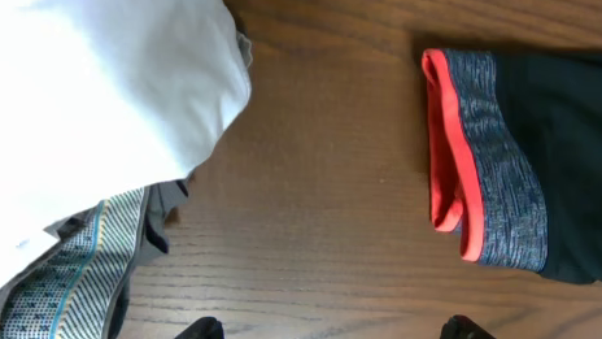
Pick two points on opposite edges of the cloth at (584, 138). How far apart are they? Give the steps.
Real size ~ 17.9 cm
Edges: (582, 282), (586, 53)
Size in pixels = sqrt((586 - 582)**2 + (282 - 53)**2) = 229 px
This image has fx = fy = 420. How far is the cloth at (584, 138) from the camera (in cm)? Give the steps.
Depth = focal length * real size / size in pixels = 420 * 17.9 / 229 = 32.8 cm
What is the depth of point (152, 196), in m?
0.232
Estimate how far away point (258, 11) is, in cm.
27.4
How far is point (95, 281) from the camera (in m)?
0.202
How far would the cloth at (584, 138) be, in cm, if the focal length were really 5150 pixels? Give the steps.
Depth = focal length * real size / size in pixels = 5150 * 17.9 / 229 = 402.6 cm
